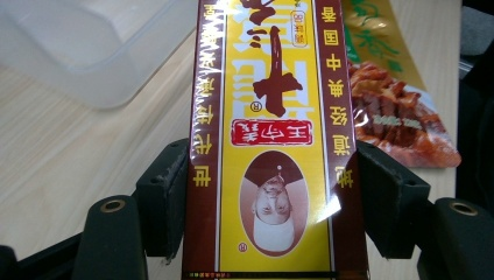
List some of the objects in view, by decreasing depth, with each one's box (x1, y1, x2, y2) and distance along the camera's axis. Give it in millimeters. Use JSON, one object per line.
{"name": "clear plastic container", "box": [0, 0, 198, 108], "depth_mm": 212}
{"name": "green yellow food packet", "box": [343, 0, 461, 167], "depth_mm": 197}

